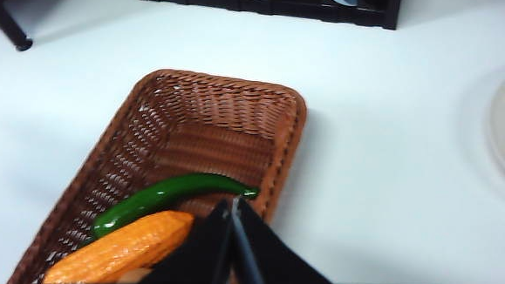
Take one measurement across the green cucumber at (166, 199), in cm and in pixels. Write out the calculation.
Actual size ≈ 13.9 cm
Endpoints: (94, 220), (237, 180)
Size in pixels = √((237 − 94)² + (220 − 180)²) = 148 px
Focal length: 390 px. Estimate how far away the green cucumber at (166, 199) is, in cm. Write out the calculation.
Depth = focal length × actual size ÷ size in pixels = 390 × 13.9 ÷ 148 = 36.6 cm
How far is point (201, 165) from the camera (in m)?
0.427
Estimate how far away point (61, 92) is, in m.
0.564
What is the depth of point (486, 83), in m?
0.426
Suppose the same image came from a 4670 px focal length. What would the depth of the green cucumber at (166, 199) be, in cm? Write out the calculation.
Depth = focal length × actual size ÷ size in pixels = 4670 × 13.9 ÷ 148 = 438.6 cm
